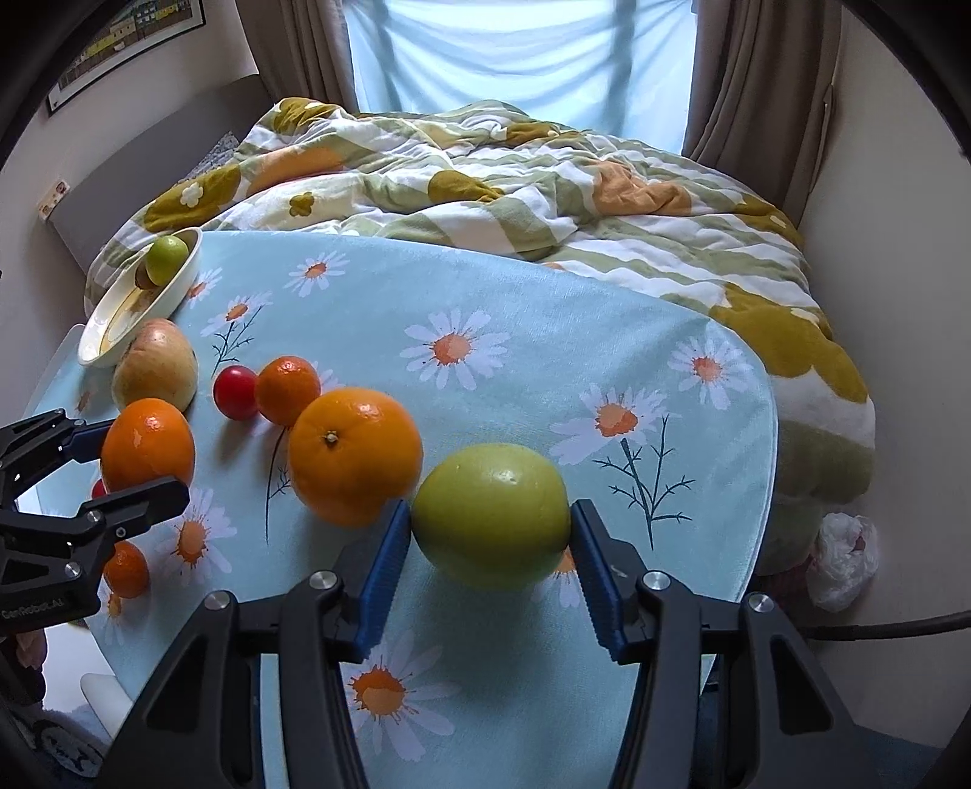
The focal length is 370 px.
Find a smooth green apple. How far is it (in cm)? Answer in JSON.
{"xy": [492, 516], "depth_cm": 10.2}
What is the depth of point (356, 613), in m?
0.069
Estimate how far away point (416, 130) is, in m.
0.725
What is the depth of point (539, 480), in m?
0.109
